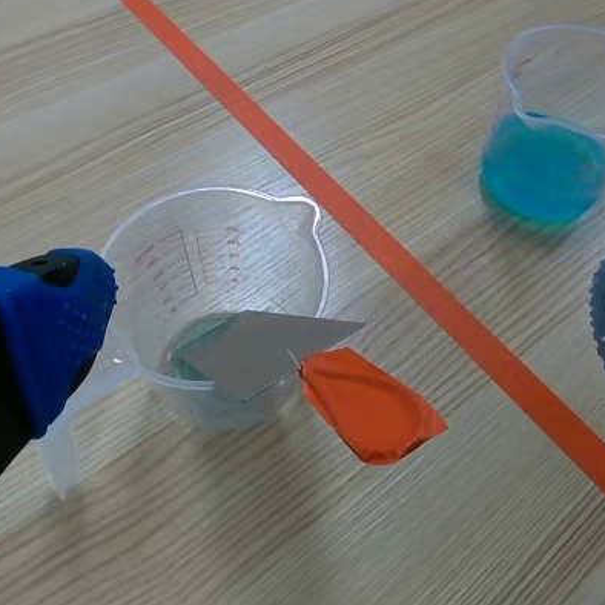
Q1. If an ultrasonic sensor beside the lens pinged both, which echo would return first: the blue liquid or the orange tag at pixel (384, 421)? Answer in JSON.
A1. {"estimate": "the orange tag"}

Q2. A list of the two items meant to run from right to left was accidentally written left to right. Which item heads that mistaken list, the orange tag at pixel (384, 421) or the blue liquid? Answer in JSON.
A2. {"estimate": "the orange tag"}

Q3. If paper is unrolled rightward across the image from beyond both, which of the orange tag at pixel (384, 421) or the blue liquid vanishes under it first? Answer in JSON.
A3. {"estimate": "the orange tag"}

